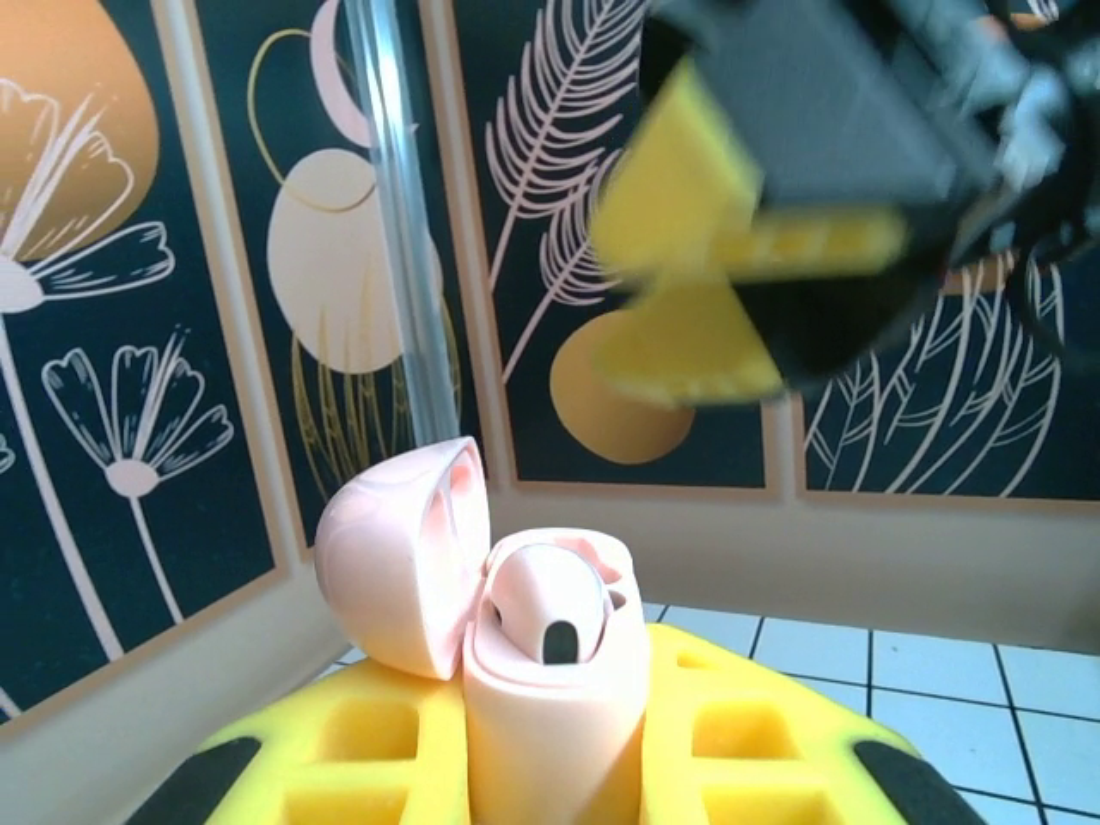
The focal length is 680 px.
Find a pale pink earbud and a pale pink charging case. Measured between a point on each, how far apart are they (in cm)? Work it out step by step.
Pale pink earbud: at (549, 605), depth ≈ 7.2 cm
Pale pink charging case: at (550, 721), depth ≈ 6.5 cm
Offset across the image ≈ 0.9 cm
Depth offset = 7.2 − 6.5 = 0.7 cm
Total distance = √(offset across the image² + depth offset²) = √(0.9² + 0.7²) = 1.1 cm
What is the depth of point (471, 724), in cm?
6.8
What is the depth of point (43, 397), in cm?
49.1
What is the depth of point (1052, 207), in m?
0.175
